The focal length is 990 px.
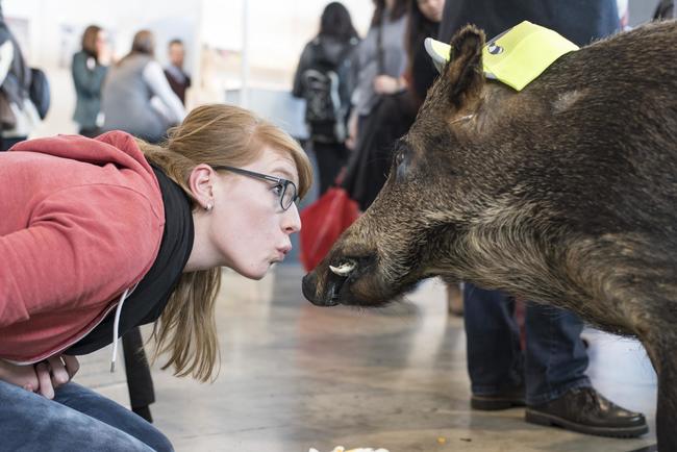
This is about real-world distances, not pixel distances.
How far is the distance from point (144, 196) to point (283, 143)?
1.59ft

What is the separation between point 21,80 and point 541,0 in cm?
340

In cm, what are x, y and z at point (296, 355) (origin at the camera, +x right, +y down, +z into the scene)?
(-19, 58, 443)

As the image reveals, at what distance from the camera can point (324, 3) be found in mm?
10117

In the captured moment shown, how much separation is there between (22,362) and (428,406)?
179 cm

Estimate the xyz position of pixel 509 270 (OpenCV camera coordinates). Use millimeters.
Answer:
(381, 98, 2207)

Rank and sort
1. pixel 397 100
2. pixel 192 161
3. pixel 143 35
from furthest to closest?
pixel 143 35
pixel 397 100
pixel 192 161

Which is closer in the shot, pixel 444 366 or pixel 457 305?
pixel 444 366

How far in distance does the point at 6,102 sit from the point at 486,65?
394 cm

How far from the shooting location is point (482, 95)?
2178mm

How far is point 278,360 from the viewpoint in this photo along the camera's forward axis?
169 inches

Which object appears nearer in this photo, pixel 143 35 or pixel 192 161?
pixel 192 161

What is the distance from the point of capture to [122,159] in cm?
205

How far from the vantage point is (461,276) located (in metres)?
2.33

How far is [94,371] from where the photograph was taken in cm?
373

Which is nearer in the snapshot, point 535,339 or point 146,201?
point 146,201

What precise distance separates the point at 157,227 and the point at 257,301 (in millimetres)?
4263

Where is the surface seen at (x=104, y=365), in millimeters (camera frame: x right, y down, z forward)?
(-900, 535, 3822)

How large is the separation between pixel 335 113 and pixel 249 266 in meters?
5.41

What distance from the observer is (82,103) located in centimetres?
841

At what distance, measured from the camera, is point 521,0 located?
3.15 metres

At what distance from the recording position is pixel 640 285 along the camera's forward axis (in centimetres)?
181

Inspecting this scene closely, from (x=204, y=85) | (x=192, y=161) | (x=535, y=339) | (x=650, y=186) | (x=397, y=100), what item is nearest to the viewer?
(x=650, y=186)
